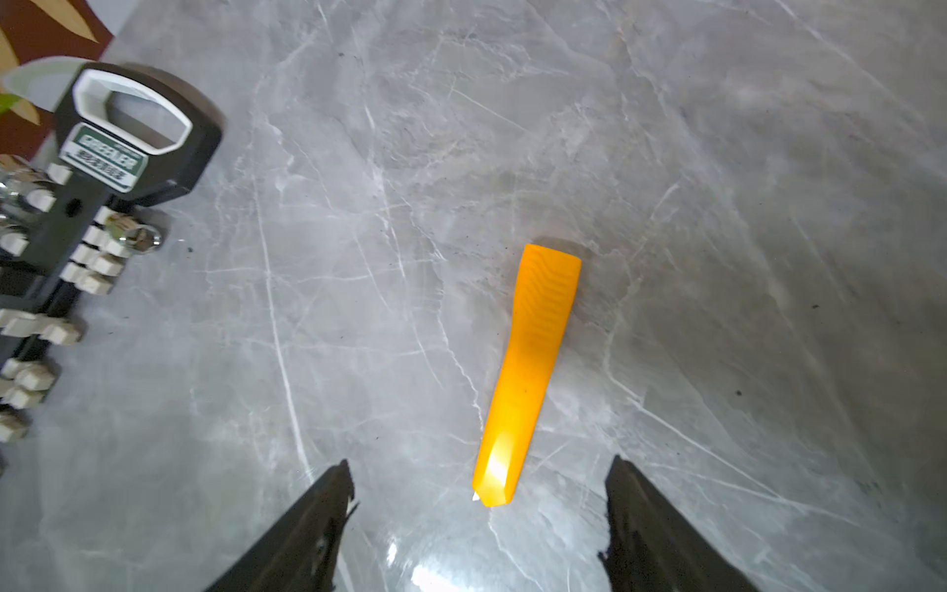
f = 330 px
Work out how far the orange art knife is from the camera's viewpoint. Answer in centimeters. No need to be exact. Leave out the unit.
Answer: 19
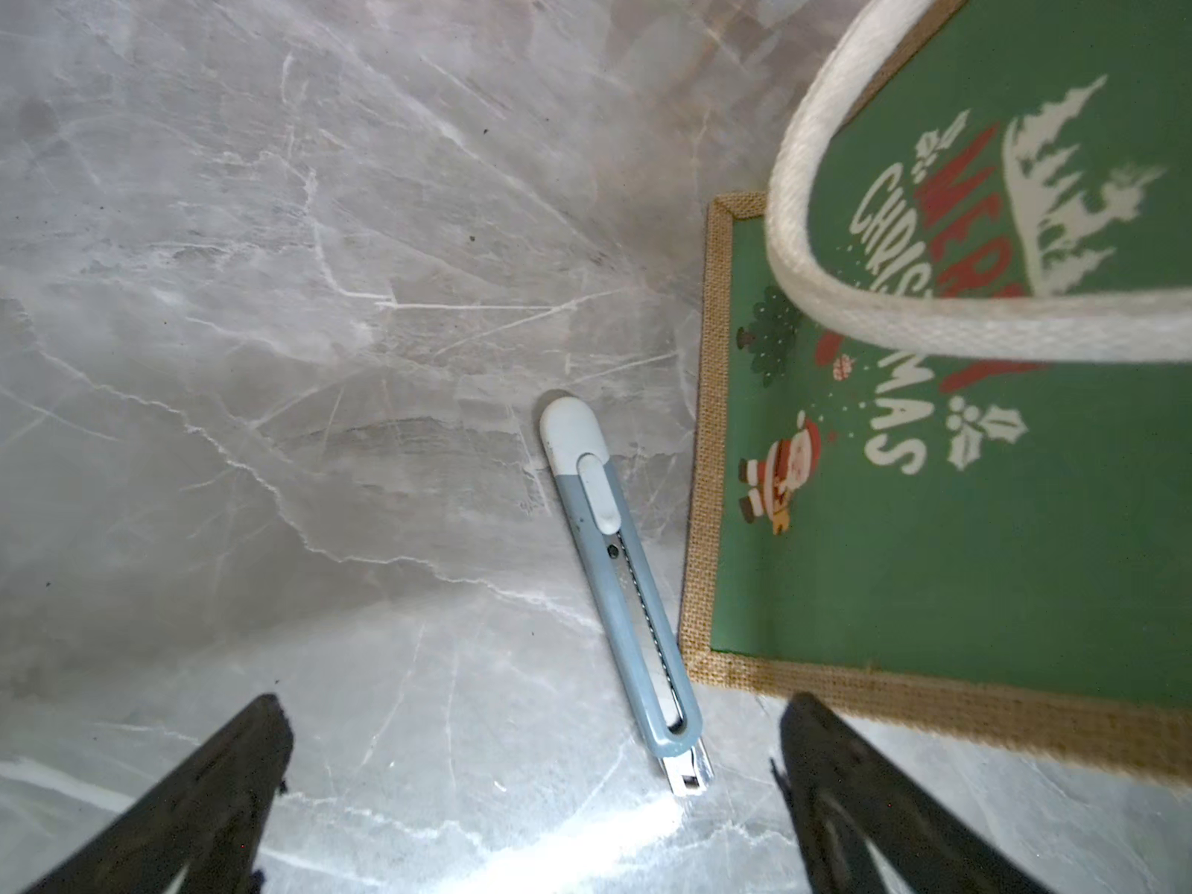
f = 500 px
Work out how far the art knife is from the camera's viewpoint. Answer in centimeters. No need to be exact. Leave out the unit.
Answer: 22
